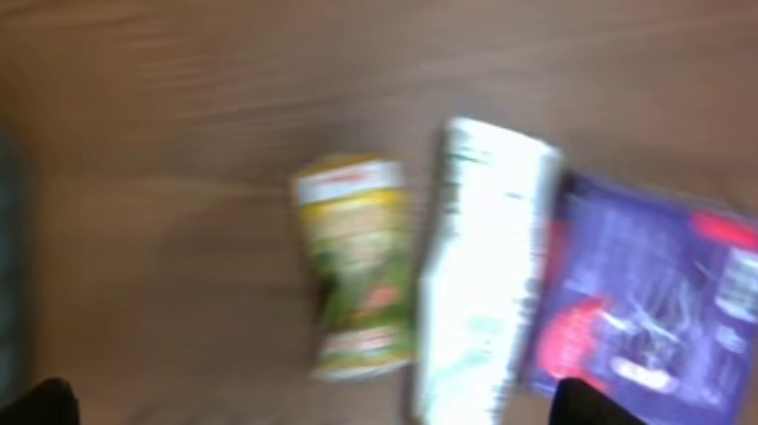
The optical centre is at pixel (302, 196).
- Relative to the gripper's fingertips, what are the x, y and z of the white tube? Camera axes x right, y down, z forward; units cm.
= (10.9, 1.5, 27.4)
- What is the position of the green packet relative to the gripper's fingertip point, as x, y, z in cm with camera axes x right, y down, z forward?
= (3.1, -3.1, 27.3)
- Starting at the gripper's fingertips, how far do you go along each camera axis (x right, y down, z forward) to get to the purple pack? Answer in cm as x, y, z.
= (20.4, 0.6, 24.4)
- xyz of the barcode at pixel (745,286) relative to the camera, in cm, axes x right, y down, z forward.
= (24.6, 5.0, 33.6)
